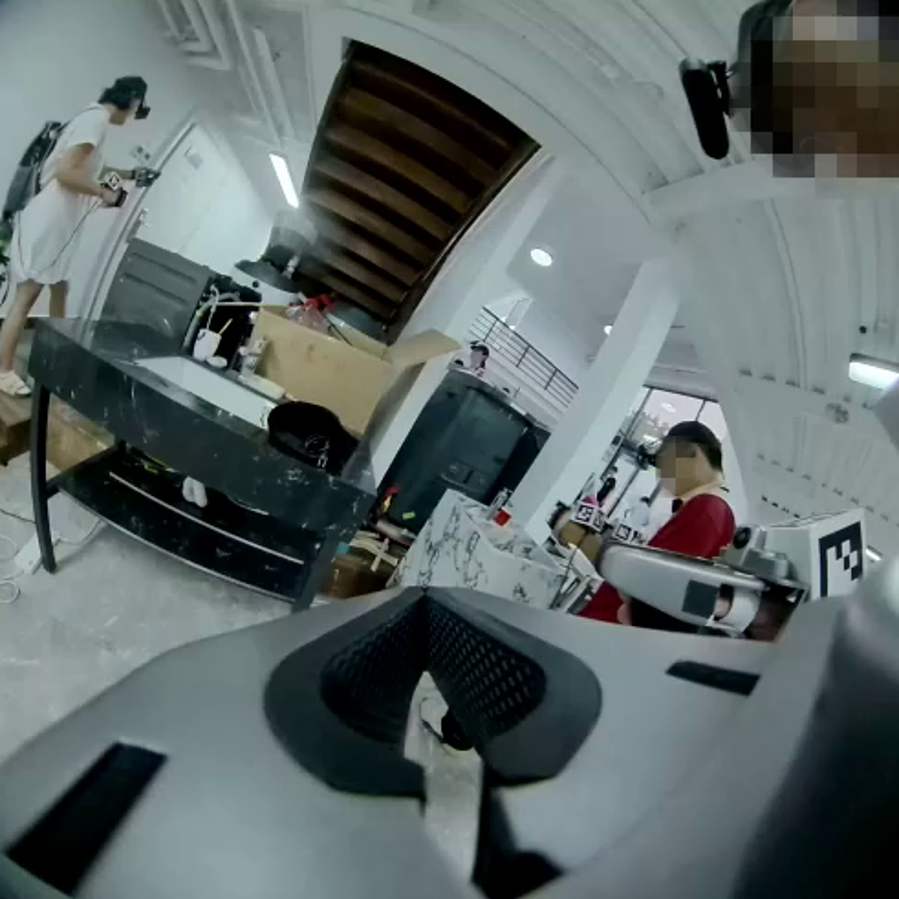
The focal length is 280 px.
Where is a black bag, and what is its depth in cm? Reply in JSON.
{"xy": [308, 431], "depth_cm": 61.6}
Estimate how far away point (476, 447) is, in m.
1.501
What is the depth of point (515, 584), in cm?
87.1
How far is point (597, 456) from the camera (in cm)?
139.1
